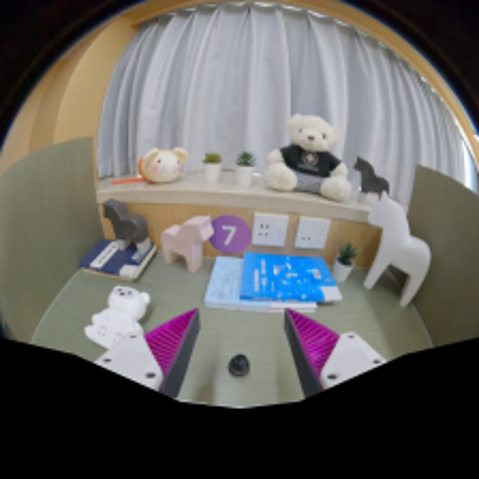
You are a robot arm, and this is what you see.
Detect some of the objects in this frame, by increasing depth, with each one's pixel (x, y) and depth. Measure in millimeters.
small black round object: [238, 366], 223 mm
white teddy bear: [127, 304], 285 mm
pink horse figurine: [187, 240], 430 mm
dark gray horse figurine: [129, 227], 434 mm
blue book: [266, 276], 437 mm
light blue book: [225, 279], 439 mm
blue book: [105, 257], 441 mm
dark gray horse figurine: [371, 182], 460 mm
small potted plant: [343, 264], 461 mm
round plush toy: [304, 165], 472 mm
white wall socket: [311, 232], 473 mm
round plush toy: [161, 165], 476 mm
white wall socket: [268, 229], 482 mm
small potted plant: [246, 161], 499 mm
small potted plant: [212, 161], 548 mm

